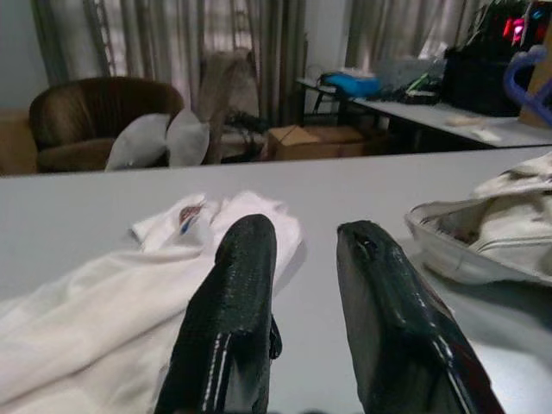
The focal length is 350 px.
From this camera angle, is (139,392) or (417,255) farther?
(417,255)

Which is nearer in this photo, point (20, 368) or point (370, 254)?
point (370, 254)

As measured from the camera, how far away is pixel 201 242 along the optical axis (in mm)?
352

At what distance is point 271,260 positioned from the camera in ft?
0.25

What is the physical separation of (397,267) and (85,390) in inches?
10.04

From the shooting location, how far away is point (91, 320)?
0.26 meters

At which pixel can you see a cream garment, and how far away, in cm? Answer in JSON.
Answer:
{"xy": [500, 224], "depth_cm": 34.4}

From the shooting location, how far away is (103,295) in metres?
0.27

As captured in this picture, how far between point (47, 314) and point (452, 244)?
13.60 inches

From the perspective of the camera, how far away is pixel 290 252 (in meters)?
0.38

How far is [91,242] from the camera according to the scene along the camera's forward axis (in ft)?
1.35

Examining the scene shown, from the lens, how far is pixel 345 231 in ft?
0.30

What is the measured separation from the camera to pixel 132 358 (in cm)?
26.0

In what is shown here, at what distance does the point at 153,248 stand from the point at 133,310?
5.41 inches

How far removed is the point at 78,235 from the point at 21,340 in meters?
0.20

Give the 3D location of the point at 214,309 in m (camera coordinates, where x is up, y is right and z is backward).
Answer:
(-0.018, -0.012, -0.062)

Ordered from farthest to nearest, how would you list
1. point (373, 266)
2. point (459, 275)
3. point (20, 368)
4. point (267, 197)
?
point (267, 197) → point (459, 275) → point (20, 368) → point (373, 266)

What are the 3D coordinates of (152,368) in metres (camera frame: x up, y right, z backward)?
(-0.118, -0.093, -0.255)
